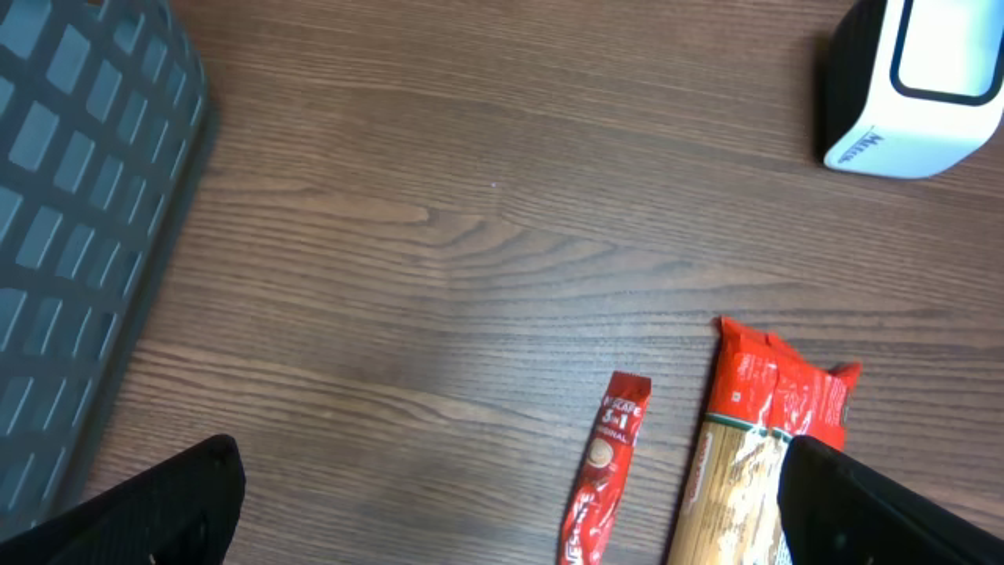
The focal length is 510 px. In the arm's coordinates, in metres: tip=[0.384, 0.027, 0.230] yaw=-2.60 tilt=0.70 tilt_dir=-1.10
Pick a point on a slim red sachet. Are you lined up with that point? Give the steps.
Slim red sachet: pixel (587, 526)
Going straight down, the gripper lands at: (478, 427)
Gap right in the image ≈ 0.066 m
Gap up in the image ≈ -0.056 m
Image right, in the arm's axes = (cos(yaw), sin(yaw)) = (cos(-2.60), sin(-2.60)) = (-0.857, -0.516)
Image up, in the arm's axes = (-sin(yaw), cos(yaw)) = (0.516, -0.857)
Move = gap right * image right + gap up * image up = 0.066 * (-0.857, -0.516) + (-0.056) * (0.516, -0.857) = (-0.085, 0.014) m
Goal = tip + move = (0.384, 0.027) + (-0.085, 0.014) = (0.299, 0.041) m
Length of the move = sqrt((-0.085)^2 + 0.014^2) = 0.086 m
Lined up (within 0.02 m)? 0.086 >= 0.02, so no
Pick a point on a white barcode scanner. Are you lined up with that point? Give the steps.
White barcode scanner: pixel (915, 101)
Going straight down, the gripper lands at: (478, 427)
Gap right in the image ≈ 0.271 m
Gap up in the image ≈ 0.204 m
Image right, in the arm's axes = (cos(yaw), sin(yaw)) = (cos(-2.60), sin(-2.60)) = (-0.857, -0.516)
Image up, in the arm's axes = (-sin(yaw), cos(yaw)) = (0.516, -0.857)
Move = gap right * image right + gap up * image up = 0.271 * (-0.857, -0.516) + 0.204 * (0.516, -0.857) = (-0.127, -0.315) m
Goal = tip + move = (0.384, 0.027) + (-0.127, -0.315) = (0.257, -0.288) m
Length of the move = sqrt((-0.127)^2 + (-0.315)^2) = 0.340 m
Lined up (within 0.02 m)? 0.340 >= 0.02, so no
